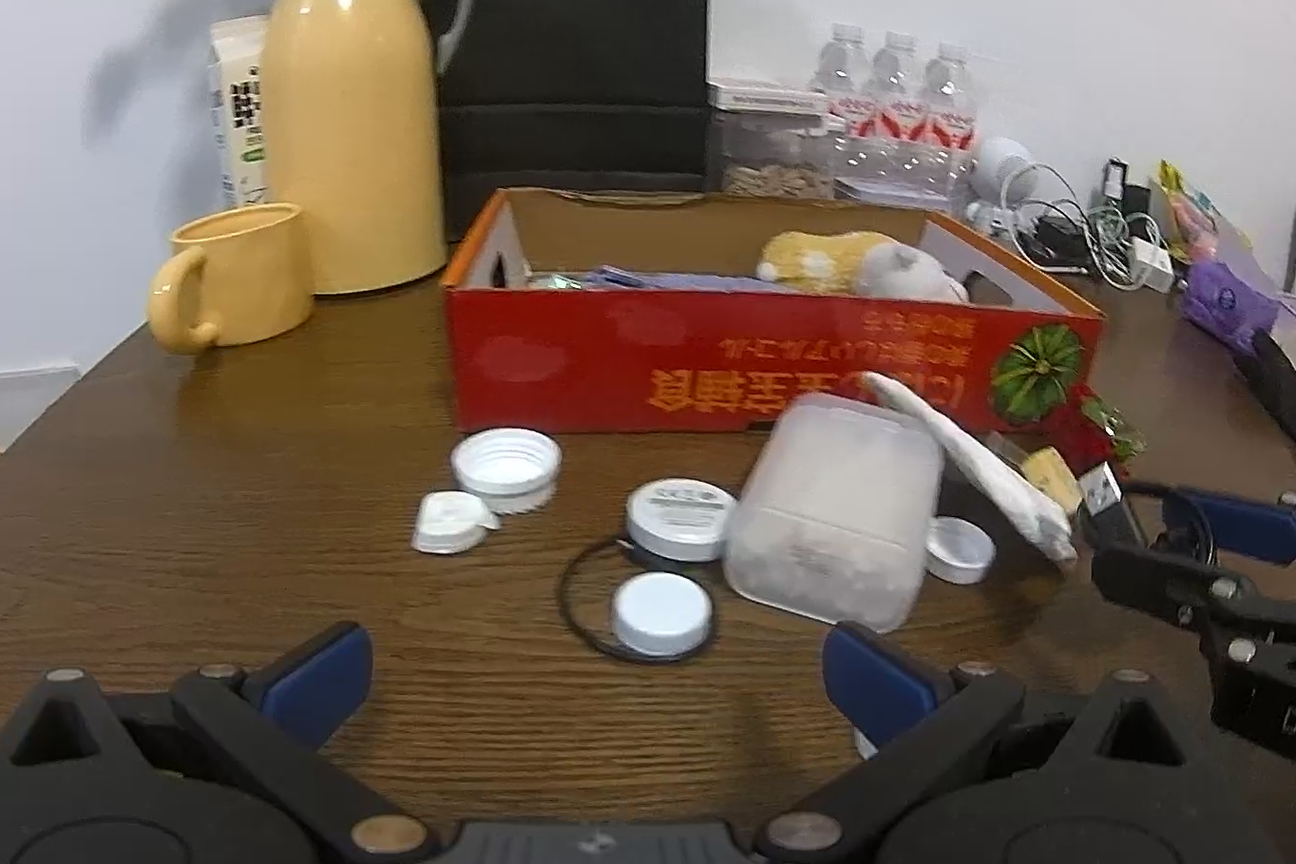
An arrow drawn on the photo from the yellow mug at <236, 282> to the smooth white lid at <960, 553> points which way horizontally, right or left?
right
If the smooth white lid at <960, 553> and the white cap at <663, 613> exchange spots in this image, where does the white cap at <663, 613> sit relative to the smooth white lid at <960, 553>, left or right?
right
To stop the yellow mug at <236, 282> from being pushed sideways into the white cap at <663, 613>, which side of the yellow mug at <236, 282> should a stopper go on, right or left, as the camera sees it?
right
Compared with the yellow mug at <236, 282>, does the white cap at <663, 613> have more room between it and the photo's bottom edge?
no
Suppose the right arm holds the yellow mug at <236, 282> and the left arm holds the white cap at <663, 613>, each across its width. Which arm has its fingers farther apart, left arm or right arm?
right arm
